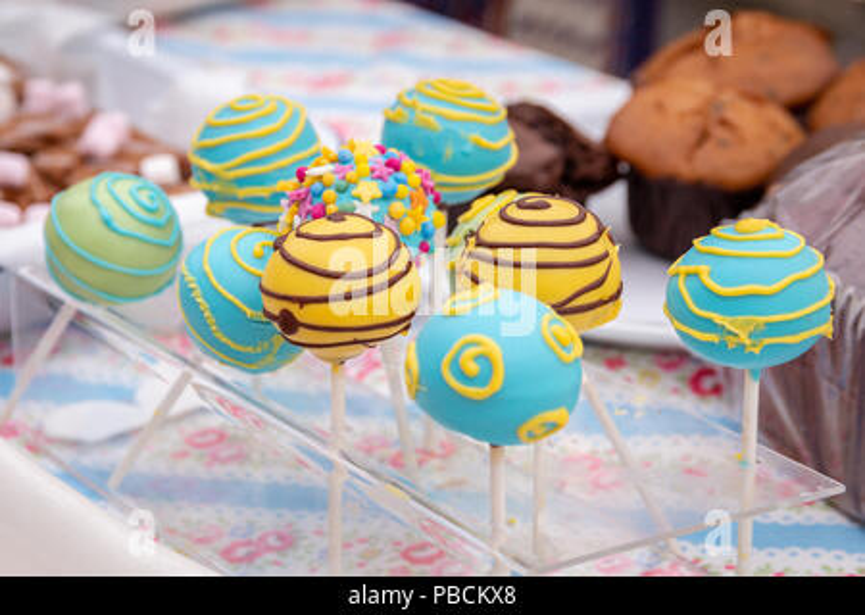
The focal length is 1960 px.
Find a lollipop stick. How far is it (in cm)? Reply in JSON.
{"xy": [335, 469], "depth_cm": 51.8}
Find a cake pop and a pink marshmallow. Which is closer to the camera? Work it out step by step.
Cake pop: pixel (560, 281), depth ≈ 49.5 cm
Pink marshmallow: pixel (104, 135), depth ≈ 75.5 cm
Compare the depths: 49.5 < 75.5
Answer: cake pop
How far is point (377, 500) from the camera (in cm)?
51.6
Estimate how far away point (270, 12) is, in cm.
104.0
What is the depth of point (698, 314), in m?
0.489
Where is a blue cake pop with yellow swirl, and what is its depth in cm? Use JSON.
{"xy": [496, 368], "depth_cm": 45.3}
